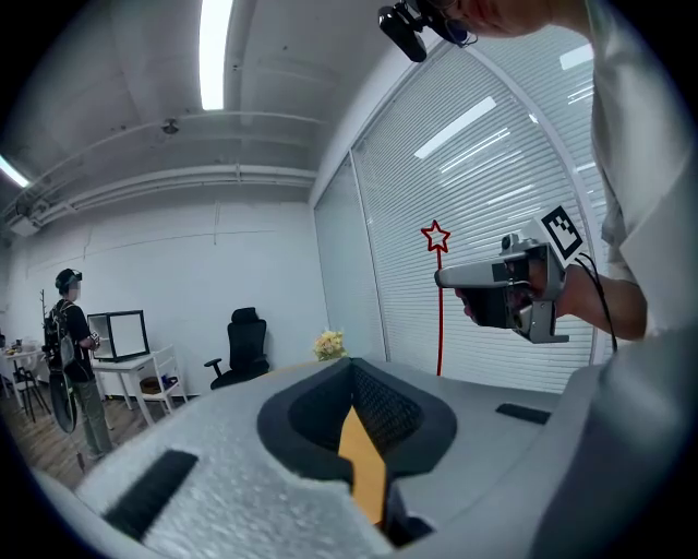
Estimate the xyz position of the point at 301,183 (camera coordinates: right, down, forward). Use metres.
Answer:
(-0.685, -1.356, 2.115)

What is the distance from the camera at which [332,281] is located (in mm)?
1917

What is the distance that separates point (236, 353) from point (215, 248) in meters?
1.39

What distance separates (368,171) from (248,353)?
2.24 meters

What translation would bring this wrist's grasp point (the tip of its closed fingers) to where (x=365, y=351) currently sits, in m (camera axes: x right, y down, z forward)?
(0.138, 0.591, 1.282)

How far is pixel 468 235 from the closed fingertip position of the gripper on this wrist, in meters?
0.77

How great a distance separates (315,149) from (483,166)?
2.33 m

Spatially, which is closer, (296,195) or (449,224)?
(449,224)

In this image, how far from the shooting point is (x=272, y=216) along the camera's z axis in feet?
7.35

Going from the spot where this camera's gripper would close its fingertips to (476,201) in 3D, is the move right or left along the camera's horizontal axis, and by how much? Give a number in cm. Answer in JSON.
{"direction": "right", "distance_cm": 53.5}

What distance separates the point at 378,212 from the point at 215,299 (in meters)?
2.17

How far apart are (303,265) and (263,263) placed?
563mm

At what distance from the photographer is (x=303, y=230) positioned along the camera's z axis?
2397mm

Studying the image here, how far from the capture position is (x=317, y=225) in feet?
7.13

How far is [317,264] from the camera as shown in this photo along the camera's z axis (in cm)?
238.4

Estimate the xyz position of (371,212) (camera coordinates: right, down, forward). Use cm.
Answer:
(16.1, -49.1, 116.0)

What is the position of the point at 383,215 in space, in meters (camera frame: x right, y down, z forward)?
(0.229, -0.429, 1.064)

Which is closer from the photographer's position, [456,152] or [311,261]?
[456,152]

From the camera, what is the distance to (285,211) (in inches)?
91.92

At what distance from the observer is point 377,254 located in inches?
45.09

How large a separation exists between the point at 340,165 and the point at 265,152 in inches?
65.34

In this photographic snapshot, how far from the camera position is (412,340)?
3.069ft

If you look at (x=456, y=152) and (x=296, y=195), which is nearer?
(x=456, y=152)

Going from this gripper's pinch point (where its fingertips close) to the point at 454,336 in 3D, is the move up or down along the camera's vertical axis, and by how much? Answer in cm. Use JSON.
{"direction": "down", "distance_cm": 23.3}

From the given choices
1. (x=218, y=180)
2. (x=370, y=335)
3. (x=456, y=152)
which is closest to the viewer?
(x=456, y=152)

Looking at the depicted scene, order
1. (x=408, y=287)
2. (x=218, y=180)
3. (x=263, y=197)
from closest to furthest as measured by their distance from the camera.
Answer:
(x=408, y=287) < (x=218, y=180) < (x=263, y=197)

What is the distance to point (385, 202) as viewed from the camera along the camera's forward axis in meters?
1.03
